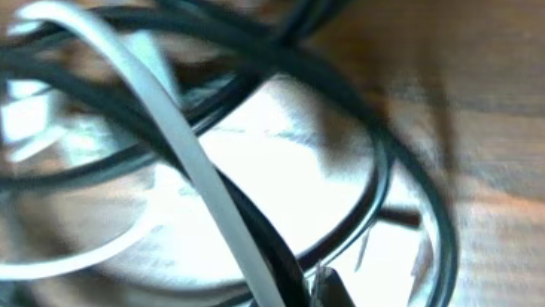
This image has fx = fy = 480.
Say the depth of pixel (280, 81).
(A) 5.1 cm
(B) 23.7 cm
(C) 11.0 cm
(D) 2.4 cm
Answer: C
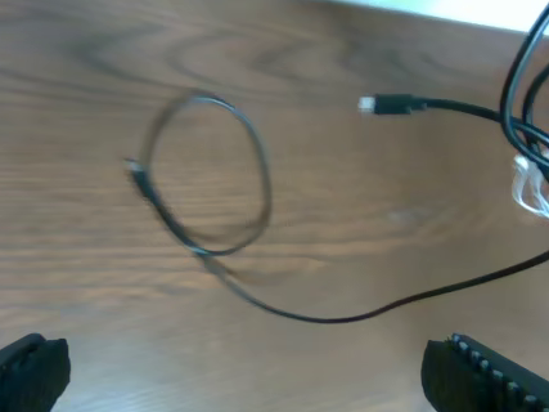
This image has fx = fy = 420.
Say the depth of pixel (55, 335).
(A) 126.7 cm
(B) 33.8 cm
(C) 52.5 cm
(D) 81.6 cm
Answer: B
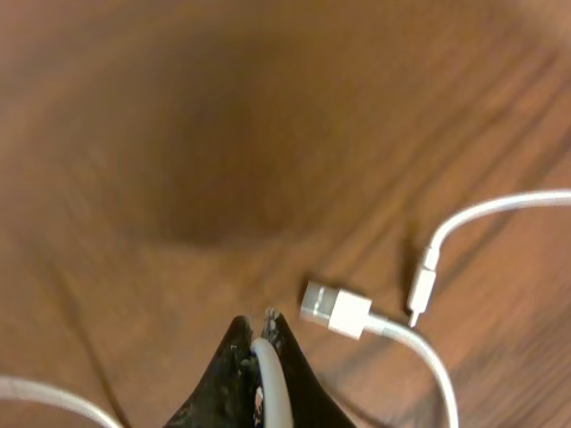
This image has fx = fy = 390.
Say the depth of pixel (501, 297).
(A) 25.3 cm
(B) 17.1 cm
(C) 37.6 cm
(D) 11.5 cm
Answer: B
